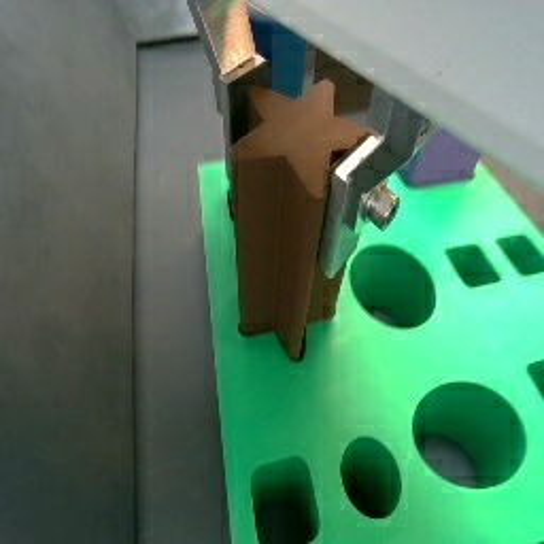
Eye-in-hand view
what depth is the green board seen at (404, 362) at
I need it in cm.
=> 18.1 cm
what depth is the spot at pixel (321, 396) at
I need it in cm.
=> 17.1 cm
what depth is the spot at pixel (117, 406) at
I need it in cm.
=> 20.8 cm
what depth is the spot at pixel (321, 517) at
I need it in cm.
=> 14.3 cm
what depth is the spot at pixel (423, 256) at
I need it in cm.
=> 22.1 cm
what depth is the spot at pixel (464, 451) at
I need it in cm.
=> 20.4 cm
